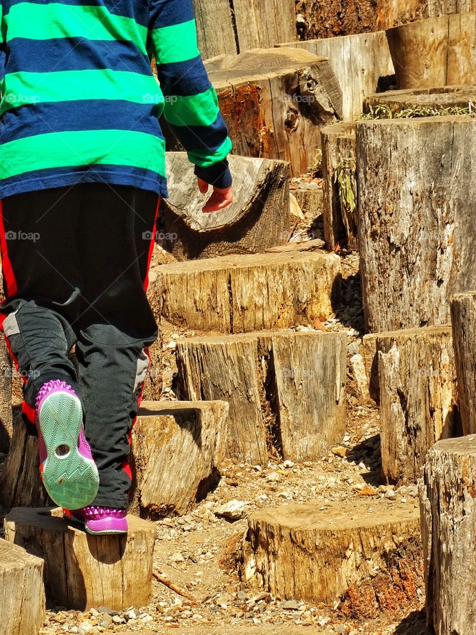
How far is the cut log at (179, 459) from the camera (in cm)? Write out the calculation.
Edges: (179, 401), (179, 513)
True size ≈ 32.3 cm
Size in the image = 513 - 401 = 112 px
Focal length ≈ 2250 px
Distance = focal length * true size / size in the image = 2250 * 32.3 / 112 = 648.9 cm
